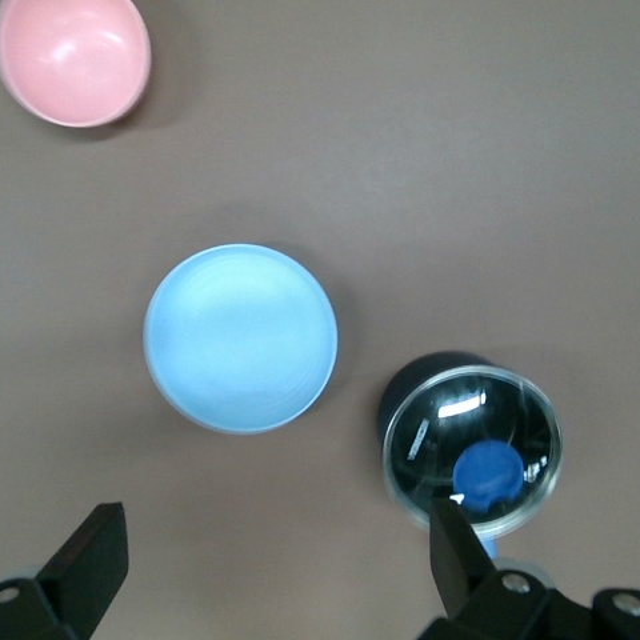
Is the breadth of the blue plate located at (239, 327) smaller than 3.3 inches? no
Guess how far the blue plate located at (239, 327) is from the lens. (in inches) 21.8 inches
